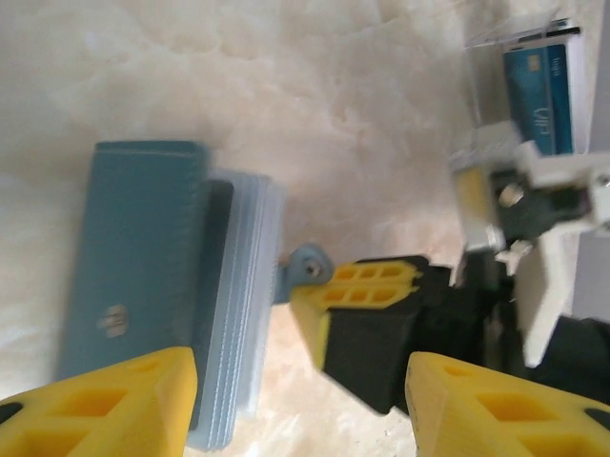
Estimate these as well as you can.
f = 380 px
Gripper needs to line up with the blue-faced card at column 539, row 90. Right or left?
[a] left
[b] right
[b]

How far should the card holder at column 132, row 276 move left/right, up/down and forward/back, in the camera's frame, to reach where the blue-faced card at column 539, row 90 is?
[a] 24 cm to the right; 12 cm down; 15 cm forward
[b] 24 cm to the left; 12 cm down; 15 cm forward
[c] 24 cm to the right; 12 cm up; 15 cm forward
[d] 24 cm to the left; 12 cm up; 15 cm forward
[c]

